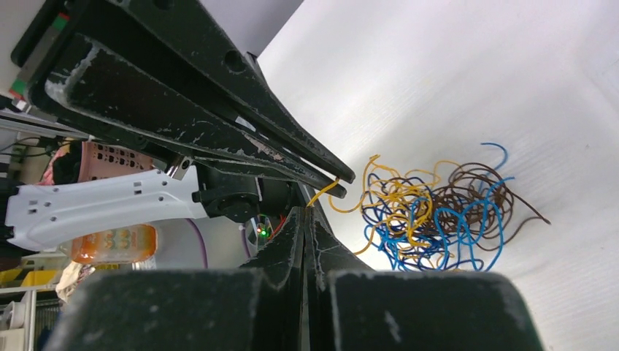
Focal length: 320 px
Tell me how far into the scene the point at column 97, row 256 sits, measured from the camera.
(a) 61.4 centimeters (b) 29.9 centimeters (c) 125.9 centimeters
(a)
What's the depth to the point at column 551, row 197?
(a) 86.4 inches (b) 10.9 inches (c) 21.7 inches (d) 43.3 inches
(b)
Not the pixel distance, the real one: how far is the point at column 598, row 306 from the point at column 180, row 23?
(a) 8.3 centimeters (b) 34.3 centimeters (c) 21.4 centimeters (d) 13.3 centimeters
(b)
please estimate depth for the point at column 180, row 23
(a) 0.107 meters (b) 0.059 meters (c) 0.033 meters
(a)
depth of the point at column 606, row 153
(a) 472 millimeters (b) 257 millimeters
(b)
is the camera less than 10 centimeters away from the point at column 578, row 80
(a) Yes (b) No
(b)
